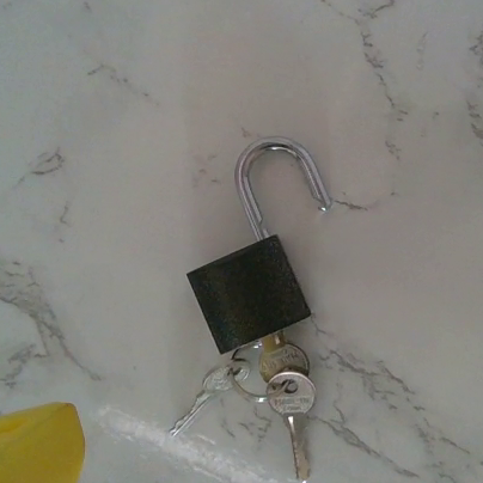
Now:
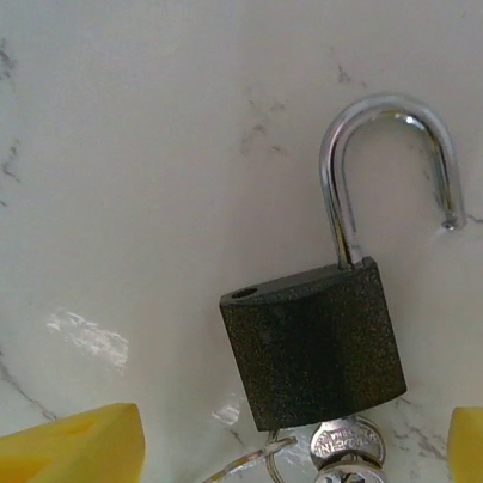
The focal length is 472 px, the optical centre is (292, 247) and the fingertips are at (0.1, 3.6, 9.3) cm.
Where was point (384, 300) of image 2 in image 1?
[285, 256]
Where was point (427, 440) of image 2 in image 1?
[343, 358]
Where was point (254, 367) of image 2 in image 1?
[210, 309]
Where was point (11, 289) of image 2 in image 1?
[67, 294]
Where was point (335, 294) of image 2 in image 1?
[251, 255]
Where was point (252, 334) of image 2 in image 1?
[207, 287]
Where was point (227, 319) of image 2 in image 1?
[192, 282]
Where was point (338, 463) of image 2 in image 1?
[278, 374]
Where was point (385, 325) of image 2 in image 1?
[288, 272]
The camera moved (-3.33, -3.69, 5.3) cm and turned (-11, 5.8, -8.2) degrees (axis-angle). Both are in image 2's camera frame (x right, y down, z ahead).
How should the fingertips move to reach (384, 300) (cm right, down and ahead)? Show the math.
Match in image 1: (285, 256)
Lens distortion: small
Corrected for the turn = (285, 256) rotated by (11, -5.8, 8.2) degrees = (242, 160)
Parallax in x = 242 - 384 = -142 px
Pixels from centre = 242 - 292 = -50 px
Depth = (focal length * move right - pixels from centre * move ahead) / parallax = (472 * (-3.33) - (-50) * 5.3) / (-142) = (-1571.76 - (-265)) / (-142) = -1306.76 / (-142) = 9.2 cm
Right of the camera = (x - centre x) * depth / focal length = (384 - 292) * 9.2 / 472 = 1.8 cm
Down from the camera = (y - centre y) * depth / focal length = (300 - 247) * 9.2 / 472 = 1.0 cm
Offset = (right, down, depth) - fingertips = (1.8, 1.0, 9.2) - (0.1, 3.6, 9.3) = (1.7, -2.6, -0.1) cm
Between the fingers? no
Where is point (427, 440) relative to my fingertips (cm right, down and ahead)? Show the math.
Match in image 1: (343, 358)
Lens distortion: small
Corrected for the turn = (343, 358) rotated by (11, -5.8, 8.2) degrees = (285, 268)
Parallax in y = 268 - 440 = -172 px
Pixels from centre = 268 - 247 = 21 px
Depth = (focal length * move down - pixels from centre * move ahead) / parallax = (472 * (-3.69) - 21 * 5.3) / (-172) = (-1741.68 - 111.3) / (-172) = -1852.98 / (-172) = 10.8 cm
Right of the camera = (x - centre x) * depth / focal length = (427 - 292) * 10.8 / 472 = 3.1 cm
Down from the camera = (y - centre y) * depth / focal length = (440 - 247) * 10.8 / 472 = 4.4 cm
Offset = (right, down, depth) - fingertips = (3.1, 4.4, 10.8) - (0.1, 3.6, 9.3) = (3.0, 0.8, 1.5) cm
Between the fingers? maybe
